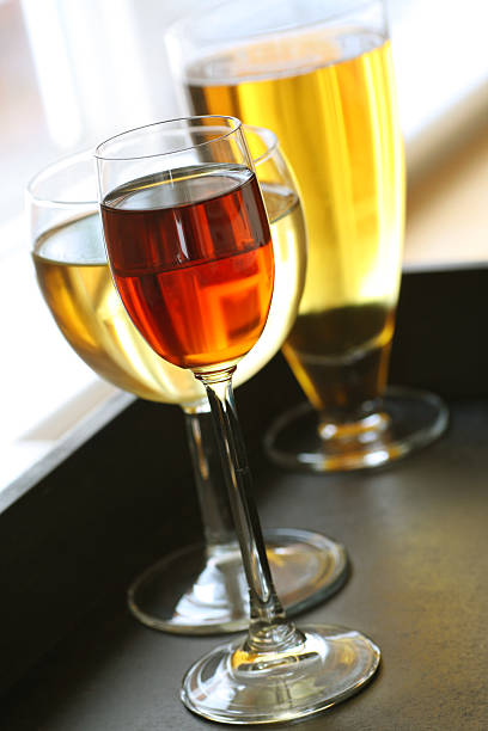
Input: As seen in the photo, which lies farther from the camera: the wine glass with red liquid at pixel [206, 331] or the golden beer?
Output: golden beer
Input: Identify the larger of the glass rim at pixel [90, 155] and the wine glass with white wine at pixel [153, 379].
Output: wine glass with white wine
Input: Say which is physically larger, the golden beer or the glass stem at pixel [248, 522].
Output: golden beer
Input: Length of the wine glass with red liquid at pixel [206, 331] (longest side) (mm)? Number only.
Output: 160
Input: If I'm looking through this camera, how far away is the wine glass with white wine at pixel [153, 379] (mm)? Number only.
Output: 568
